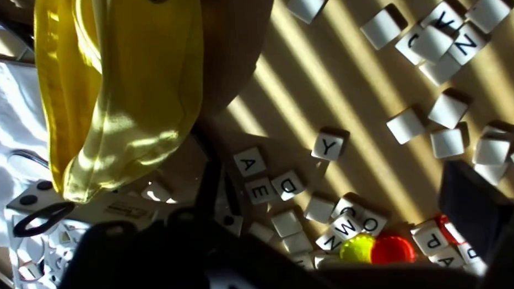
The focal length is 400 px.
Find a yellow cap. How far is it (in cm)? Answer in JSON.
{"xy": [356, 249], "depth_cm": 30.0}
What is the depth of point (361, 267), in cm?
9.8
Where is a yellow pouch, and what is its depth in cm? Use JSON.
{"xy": [146, 61], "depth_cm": 23.7}
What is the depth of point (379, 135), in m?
0.28
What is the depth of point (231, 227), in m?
0.28
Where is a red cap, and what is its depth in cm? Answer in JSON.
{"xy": [393, 250], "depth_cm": 29.6}
